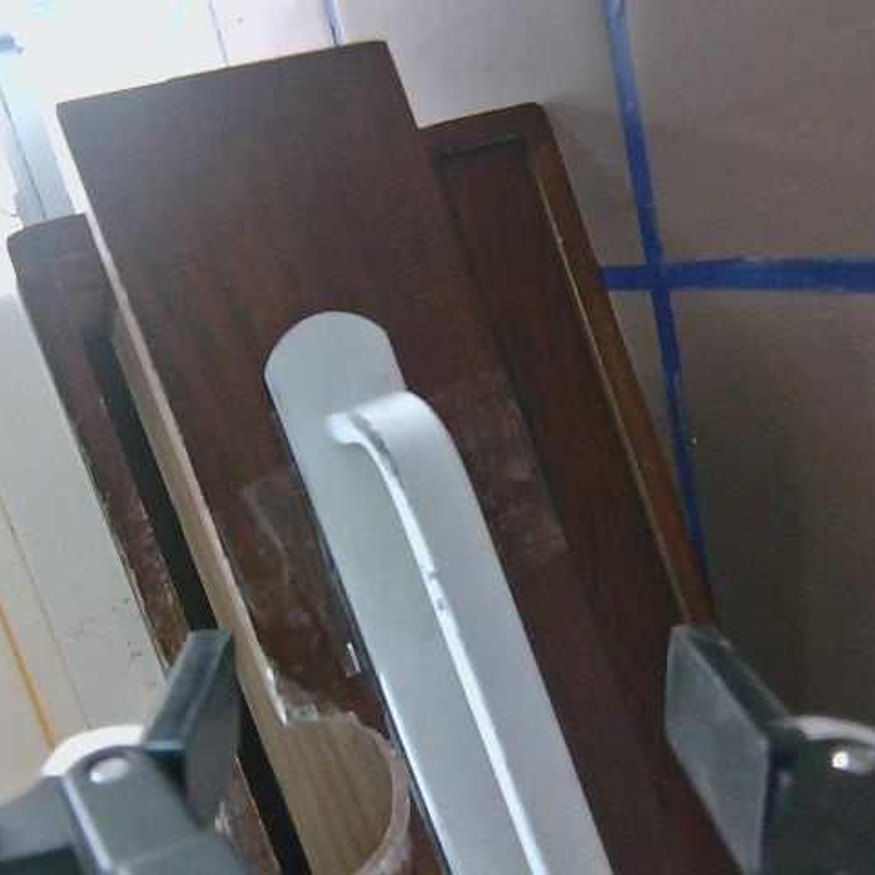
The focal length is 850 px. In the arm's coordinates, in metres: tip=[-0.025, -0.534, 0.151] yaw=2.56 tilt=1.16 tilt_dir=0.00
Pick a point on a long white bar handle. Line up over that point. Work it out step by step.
Long white bar handle: at (423, 566)
Where the gripper would land: (464, 635)
Error right in the picture ~ -0.011 m
Error up in the picture ~ 0.011 m
Picture right, in the arm's axes = (cos(yaw), sin(yaw)) = (cos(2.56), sin(2.56)) = (-0.836, 0.549)
Picture up, in the arm's axes = (-sin(yaw), cos(yaw)) = (-0.549, -0.836)
Move = error right * picture right + error up * picture up = -0.011 * (-0.836, 0.549) + 0.011 * (-0.549, -0.836) = (0.003, -0.015) m
New position = tip + move = (-0.025, -0.534) + (0.003, -0.015) = (-0.022, -0.549) m
Length of the move = sqrt(0.003**2 + (-0.015)**2) = 0.015 m
Lined up already (within 0.02 m)? 0.015 < 0.02, so yes
